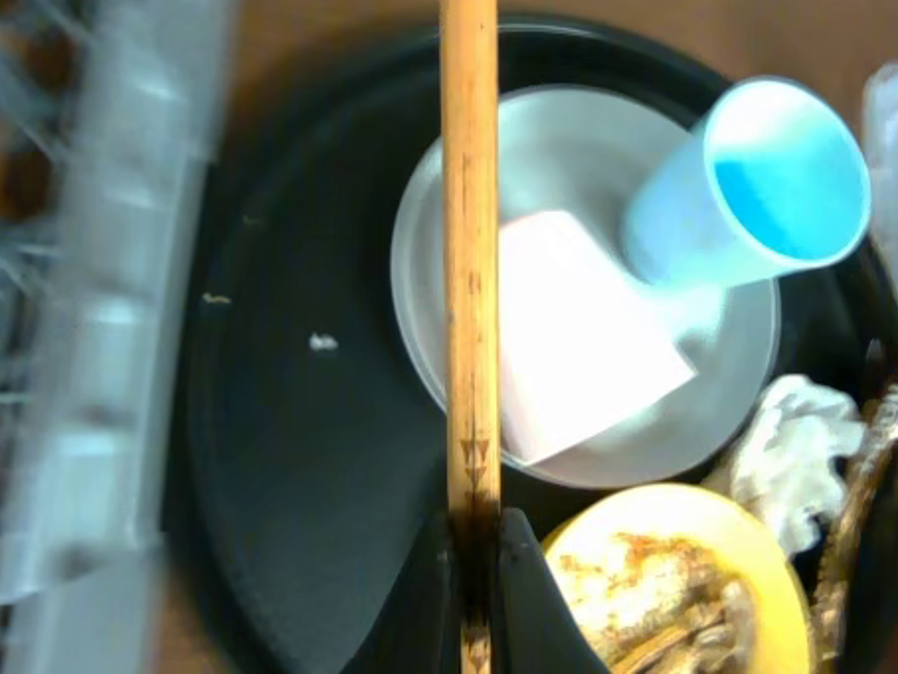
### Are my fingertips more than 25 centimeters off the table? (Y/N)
N

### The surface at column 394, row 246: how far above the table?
1.7 centimeters

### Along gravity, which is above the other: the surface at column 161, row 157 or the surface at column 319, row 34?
the surface at column 161, row 157

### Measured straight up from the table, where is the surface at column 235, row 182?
1.7 centimeters

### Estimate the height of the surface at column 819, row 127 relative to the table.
8.9 centimeters

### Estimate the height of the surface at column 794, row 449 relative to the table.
4.6 centimeters

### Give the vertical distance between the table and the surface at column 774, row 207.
6.2 centimeters

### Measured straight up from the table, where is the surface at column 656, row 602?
2.0 centimeters

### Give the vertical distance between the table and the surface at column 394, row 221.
0.0 centimeters

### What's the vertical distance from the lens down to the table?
27.7 centimeters

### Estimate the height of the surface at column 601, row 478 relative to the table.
1.9 centimeters

